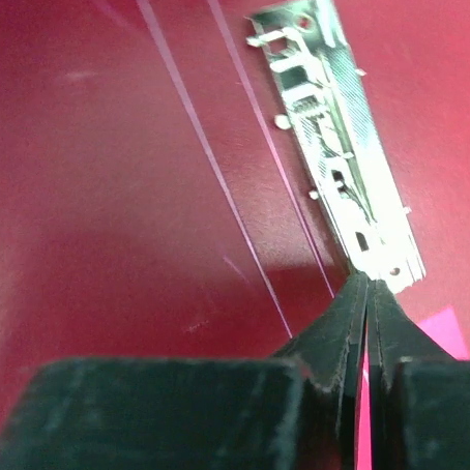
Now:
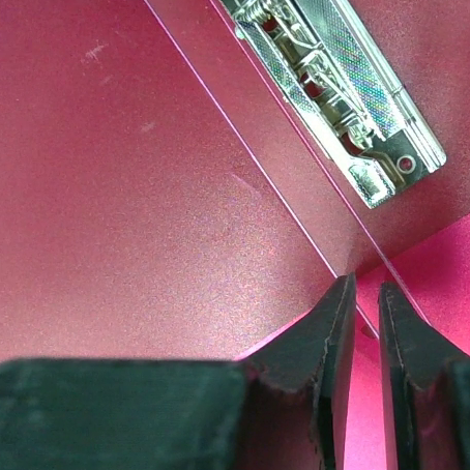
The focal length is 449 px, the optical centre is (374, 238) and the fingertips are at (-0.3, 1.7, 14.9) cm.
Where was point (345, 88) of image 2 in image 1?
[363, 195]
